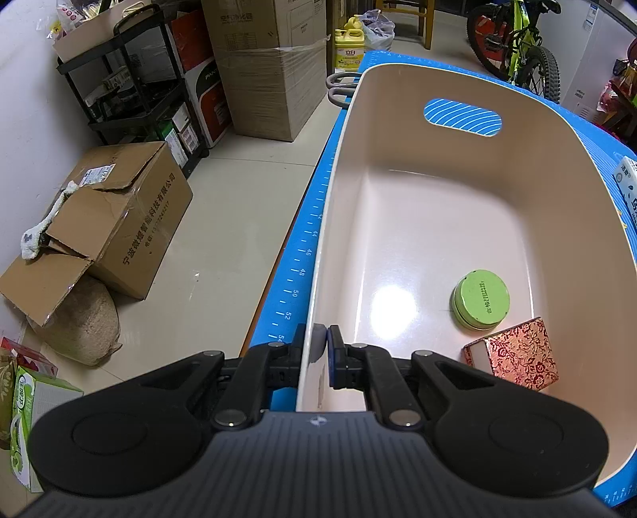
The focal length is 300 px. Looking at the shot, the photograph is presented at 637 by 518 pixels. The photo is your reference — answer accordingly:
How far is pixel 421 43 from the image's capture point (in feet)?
4.874

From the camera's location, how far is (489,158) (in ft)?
0.848

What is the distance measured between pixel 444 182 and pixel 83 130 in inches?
42.31

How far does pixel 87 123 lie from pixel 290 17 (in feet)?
2.430

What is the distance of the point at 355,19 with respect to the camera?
3.894 ft

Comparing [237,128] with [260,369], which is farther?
[237,128]

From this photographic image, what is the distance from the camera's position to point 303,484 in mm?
41

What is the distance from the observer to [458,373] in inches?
2.92

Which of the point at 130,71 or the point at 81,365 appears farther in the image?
the point at 81,365

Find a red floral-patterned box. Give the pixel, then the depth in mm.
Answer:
(516, 355), 165 mm

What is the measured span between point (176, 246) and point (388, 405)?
2.851ft

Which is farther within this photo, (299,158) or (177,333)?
(299,158)

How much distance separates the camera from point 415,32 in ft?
5.205

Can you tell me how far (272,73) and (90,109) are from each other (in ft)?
2.012

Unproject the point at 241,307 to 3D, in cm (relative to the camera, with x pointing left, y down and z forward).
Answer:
(19.8, 11.7, 71.6)

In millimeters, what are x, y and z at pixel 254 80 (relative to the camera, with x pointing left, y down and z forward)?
(208, -568, 796)

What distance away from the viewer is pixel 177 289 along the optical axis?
740 millimetres

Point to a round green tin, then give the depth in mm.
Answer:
[481, 300], 207 mm

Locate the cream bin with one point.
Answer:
(342, 167)

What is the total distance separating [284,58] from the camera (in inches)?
27.90

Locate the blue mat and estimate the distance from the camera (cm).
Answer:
[297,255], 24.3 cm
